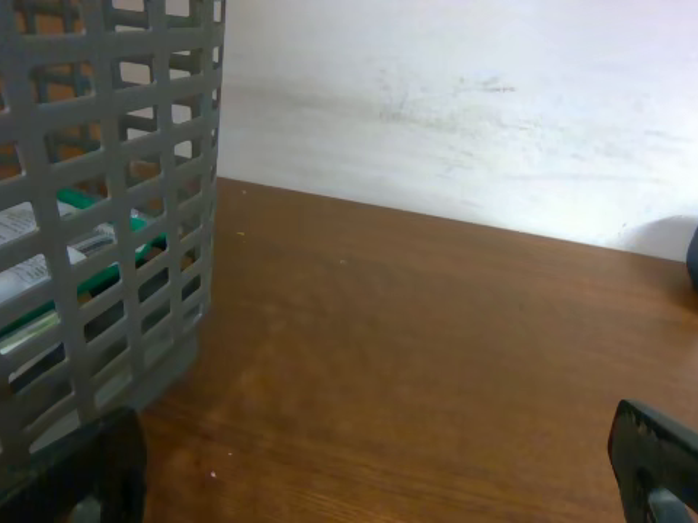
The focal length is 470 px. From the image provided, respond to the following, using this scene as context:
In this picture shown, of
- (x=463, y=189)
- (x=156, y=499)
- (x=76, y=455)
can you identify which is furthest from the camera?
(x=463, y=189)

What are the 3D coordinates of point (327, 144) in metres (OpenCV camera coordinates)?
(-0.027, -0.158, 0.643)

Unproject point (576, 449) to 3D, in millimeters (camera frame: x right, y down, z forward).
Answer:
(151, 125, 302)

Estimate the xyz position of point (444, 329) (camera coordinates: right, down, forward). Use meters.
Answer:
(0.085, 0.060, 0.414)

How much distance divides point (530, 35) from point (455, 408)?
414mm

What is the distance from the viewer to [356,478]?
0.280 meters

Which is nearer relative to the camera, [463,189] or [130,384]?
[130,384]

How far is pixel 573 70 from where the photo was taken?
50.6 cm

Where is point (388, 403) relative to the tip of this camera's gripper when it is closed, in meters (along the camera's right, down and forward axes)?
(0.023, 0.067, 0.239)

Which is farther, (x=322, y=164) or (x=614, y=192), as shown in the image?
(x=322, y=164)

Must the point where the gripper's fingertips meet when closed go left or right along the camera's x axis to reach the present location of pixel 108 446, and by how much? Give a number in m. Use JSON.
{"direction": "left", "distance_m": 0.048}

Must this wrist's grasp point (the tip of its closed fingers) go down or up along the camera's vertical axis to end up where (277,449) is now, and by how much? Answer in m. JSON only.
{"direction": "down", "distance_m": 0.083}

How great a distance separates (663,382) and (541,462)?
0.150m

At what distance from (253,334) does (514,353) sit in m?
0.217

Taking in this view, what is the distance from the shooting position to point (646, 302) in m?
0.466

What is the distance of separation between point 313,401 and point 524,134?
40.8cm

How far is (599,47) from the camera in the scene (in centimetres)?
48.8

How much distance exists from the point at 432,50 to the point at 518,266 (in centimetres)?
27.1

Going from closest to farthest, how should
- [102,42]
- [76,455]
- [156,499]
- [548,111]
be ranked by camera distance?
[76,455], [102,42], [156,499], [548,111]

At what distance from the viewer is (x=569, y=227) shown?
0.583m

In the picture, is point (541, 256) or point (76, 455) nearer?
point (76, 455)

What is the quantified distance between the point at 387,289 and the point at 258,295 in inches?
4.87

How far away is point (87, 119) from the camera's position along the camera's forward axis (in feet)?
0.633

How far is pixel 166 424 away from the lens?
31.0 centimetres

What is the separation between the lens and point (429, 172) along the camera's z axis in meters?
0.613

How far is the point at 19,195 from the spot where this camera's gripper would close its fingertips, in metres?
0.158

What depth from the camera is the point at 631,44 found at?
1.564 feet
